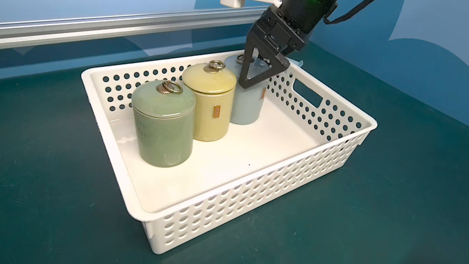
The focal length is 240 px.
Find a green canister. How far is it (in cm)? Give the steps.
Location: (162, 102)
Endpoints: (134, 123), (193, 123)
Size in pixels = 193 - 134 = 59 px
Real size ≈ 7.1 cm
Distance = focal length * real size / size in pixels = 240 * 7.1 / 59 = 28.9 cm
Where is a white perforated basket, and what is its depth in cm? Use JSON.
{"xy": [301, 140], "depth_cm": 40.6}
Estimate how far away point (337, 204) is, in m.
0.325
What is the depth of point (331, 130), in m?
0.409
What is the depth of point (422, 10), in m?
0.555
